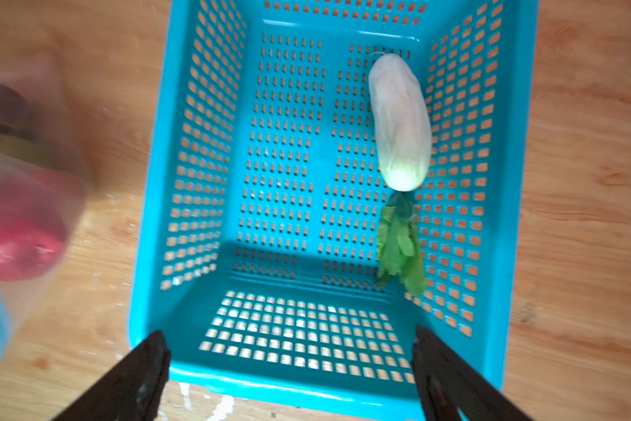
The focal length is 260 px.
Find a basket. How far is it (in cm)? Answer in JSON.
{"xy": [267, 194], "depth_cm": 28.8}
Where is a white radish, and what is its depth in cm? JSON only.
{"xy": [396, 97], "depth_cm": 24.2}
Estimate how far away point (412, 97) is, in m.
0.240
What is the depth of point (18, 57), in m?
0.306
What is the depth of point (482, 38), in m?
0.211
